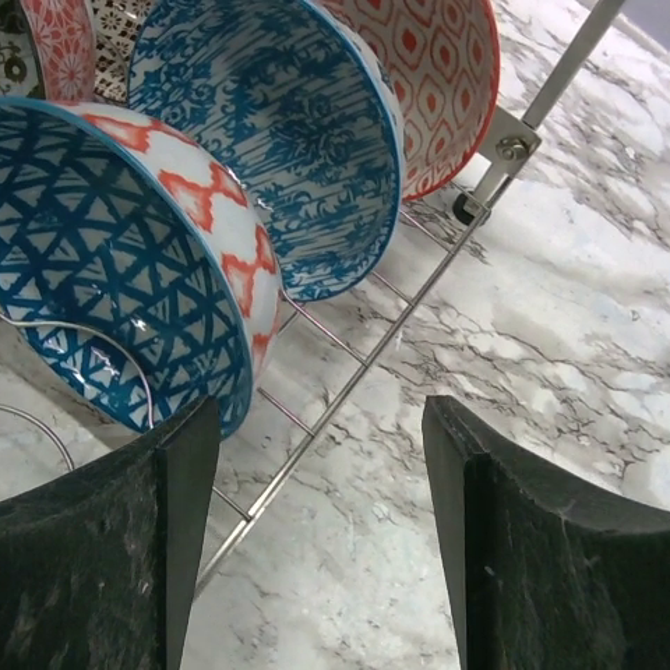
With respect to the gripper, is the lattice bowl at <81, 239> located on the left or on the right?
left
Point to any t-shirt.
no t-shirt in this image
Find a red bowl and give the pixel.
<437, 71>
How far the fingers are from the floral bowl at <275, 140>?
0.146 m
